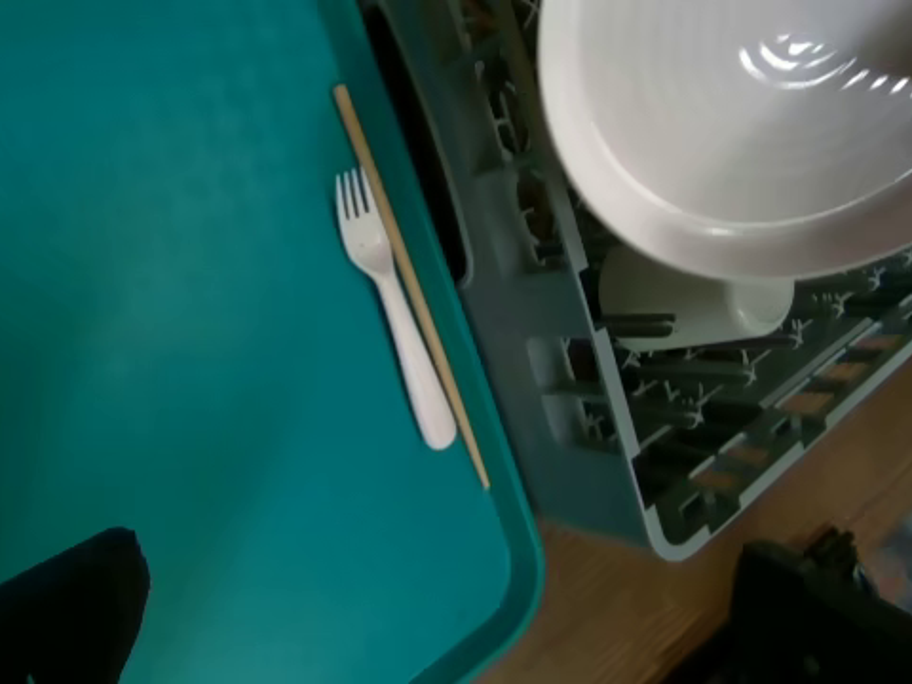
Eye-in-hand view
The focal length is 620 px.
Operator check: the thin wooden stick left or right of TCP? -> left
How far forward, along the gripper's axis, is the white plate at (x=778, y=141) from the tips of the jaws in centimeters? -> about 17.3 centimeters
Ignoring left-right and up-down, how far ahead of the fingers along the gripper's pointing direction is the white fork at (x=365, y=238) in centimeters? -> about 24.5 centimeters
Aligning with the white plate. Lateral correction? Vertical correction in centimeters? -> right: 12.9 centimeters, then up: 3.9 centimeters
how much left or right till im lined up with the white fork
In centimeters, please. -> left: 3.9 centimeters
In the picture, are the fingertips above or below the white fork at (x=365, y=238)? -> below
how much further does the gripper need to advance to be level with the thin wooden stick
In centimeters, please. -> about 27.0 centimeters
